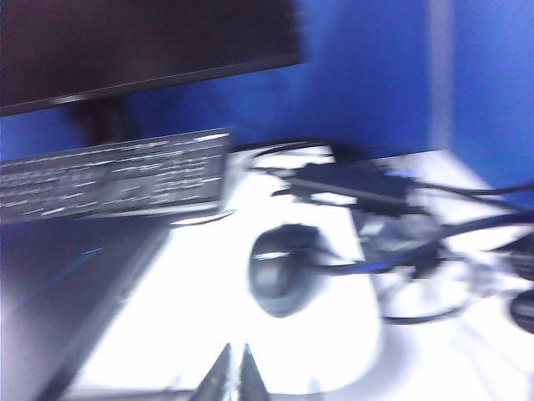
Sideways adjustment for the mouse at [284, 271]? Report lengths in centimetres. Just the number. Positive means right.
1.5
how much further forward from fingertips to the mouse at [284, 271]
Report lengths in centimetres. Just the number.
13.8
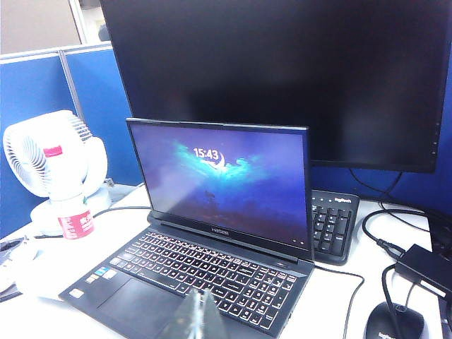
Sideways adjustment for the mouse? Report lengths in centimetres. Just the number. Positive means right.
20.4
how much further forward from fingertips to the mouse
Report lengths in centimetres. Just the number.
17.6
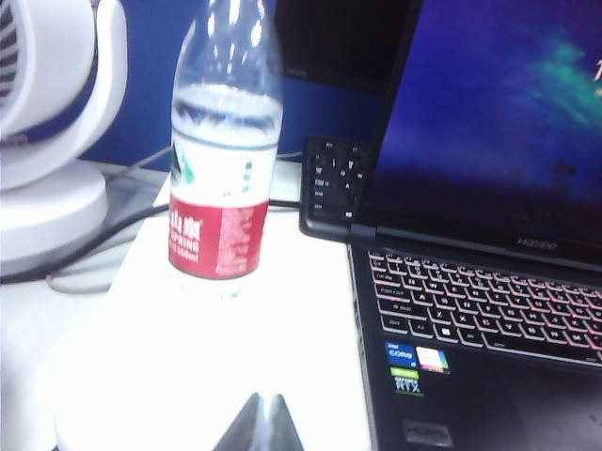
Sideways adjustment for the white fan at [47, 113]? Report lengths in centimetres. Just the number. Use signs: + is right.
-20.9
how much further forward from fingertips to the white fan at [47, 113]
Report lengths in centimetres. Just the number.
28.8
